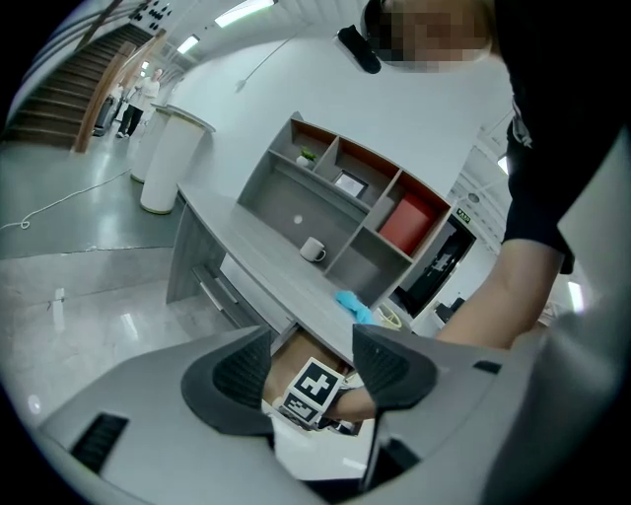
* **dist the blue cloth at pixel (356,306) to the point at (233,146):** 1403 millimetres
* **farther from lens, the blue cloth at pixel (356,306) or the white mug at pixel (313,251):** the white mug
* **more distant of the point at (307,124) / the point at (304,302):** the point at (307,124)
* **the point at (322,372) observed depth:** 194 millimetres
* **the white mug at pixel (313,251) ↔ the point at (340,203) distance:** 275 millimetres
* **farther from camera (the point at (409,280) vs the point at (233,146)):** the point at (409,280)
